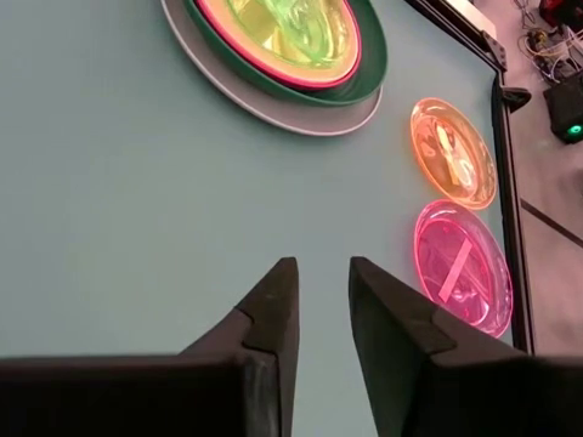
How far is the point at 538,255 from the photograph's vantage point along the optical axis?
229.0 centimetres

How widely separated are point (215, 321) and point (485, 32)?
2.334ft

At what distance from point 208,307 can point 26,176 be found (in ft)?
0.47

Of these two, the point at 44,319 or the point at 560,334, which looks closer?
the point at 44,319

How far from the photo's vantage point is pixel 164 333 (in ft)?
0.83

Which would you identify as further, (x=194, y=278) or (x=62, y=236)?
(x=194, y=278)

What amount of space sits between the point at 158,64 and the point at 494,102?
54.4 cm

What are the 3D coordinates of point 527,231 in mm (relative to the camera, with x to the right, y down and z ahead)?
(1370, 75, 2321)

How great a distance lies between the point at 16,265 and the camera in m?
0.22

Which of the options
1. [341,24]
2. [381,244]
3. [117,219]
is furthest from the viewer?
[341,24]

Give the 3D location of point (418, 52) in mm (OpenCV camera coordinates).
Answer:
(183, -239, 575)

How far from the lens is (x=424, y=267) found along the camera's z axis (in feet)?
1.34

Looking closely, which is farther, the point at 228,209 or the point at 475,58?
the point at 475,58

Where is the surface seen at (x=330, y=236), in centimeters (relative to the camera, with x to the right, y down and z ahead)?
(3.5, 1.6, 35.8)

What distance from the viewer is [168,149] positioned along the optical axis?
30.1 centimetres

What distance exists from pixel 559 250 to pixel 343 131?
2.61 m

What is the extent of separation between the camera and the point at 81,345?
22.5 cm

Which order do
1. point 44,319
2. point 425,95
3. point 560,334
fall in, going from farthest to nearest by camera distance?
point 560,334 → point 425,95 → point 44,319

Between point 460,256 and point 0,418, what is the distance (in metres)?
0.47

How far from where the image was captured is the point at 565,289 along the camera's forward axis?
231.4 cm

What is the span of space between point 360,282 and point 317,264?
24.6 centimetres

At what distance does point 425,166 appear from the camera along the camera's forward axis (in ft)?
1.56

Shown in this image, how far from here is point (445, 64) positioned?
60.7 cm
